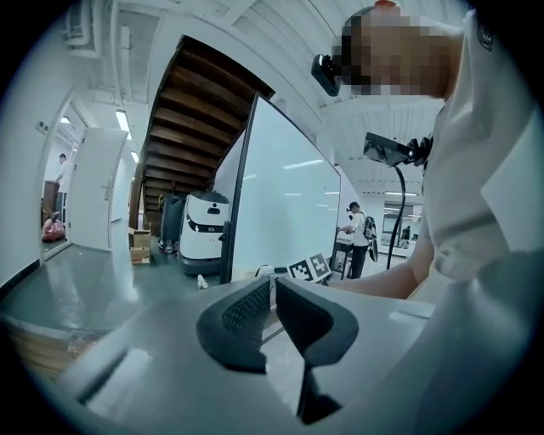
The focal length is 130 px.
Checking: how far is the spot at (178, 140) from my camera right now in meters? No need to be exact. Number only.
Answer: 1.4
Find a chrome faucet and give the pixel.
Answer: Can't see any chrome faucet.
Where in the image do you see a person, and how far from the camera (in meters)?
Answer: (356, 238), 2.1 meters
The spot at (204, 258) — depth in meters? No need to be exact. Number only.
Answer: 1.4
